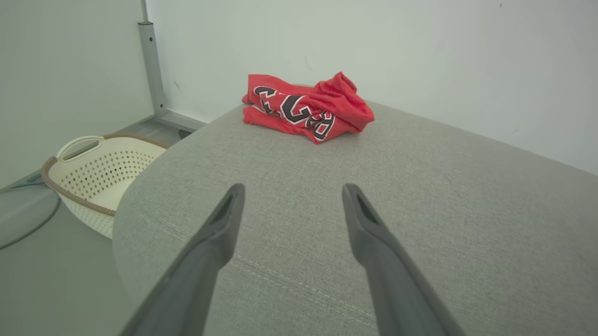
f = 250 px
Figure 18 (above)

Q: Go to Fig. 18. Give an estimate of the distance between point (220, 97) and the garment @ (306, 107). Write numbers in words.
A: Five hundred sixty-seven millimetres
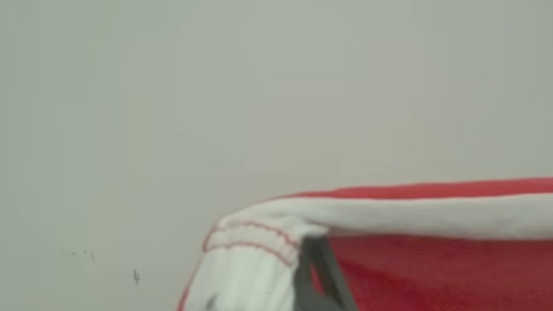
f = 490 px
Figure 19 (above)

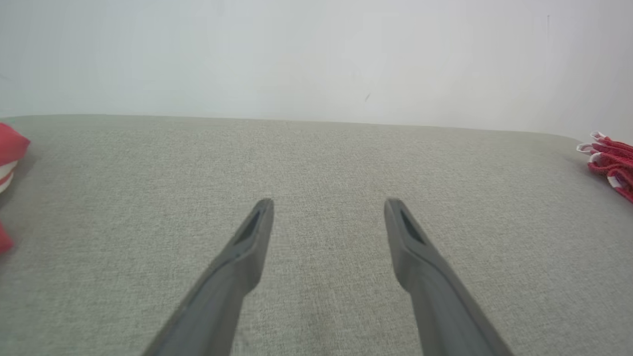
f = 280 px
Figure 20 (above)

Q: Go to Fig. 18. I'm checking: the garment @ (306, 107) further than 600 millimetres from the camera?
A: No
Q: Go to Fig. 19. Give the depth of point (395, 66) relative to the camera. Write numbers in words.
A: Three hundred forty-four millimetres
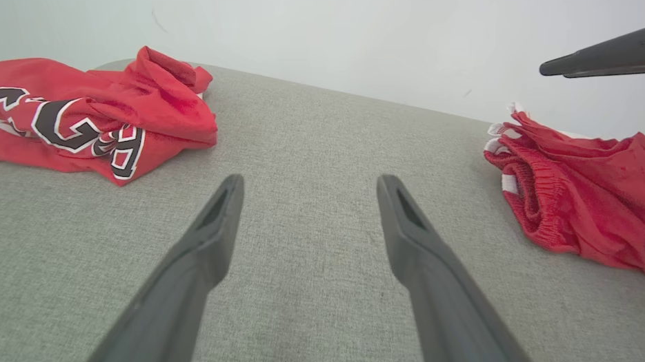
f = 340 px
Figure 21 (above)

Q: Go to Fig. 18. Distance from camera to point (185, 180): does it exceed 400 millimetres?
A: No
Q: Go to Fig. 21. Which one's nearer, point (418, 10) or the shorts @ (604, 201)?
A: The shorts @ (604, 201)
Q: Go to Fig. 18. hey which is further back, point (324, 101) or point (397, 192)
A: Point (324, 101)
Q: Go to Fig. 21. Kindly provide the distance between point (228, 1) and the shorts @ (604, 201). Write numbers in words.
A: Five hundred twenty-eight millimetres
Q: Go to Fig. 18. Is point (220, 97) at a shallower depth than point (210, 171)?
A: No
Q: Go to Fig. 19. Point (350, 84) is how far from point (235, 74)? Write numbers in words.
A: Eighty millimetres
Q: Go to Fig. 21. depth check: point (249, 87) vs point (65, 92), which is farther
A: Point (249, 87)
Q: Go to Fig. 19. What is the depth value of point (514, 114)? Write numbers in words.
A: Three hundred sixty-six millimetres
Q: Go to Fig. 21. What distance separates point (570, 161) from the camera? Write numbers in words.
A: Two hundred sixty-two millimetres
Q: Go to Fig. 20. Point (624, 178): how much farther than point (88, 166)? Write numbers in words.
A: Ninety millimetres
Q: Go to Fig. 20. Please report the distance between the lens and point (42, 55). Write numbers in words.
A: Three hundred sixty-nine millimetres
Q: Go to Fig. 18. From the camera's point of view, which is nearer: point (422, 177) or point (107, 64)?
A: Point (422, 177)
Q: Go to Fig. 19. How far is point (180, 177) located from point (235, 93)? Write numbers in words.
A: Sixty-two millimetres
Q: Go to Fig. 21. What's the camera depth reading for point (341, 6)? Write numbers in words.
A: Five hundred nine millimetres
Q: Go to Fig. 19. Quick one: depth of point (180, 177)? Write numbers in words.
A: Two hundred eighty-eight millimetres
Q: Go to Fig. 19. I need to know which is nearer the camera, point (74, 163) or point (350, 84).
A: Point (74, 163)
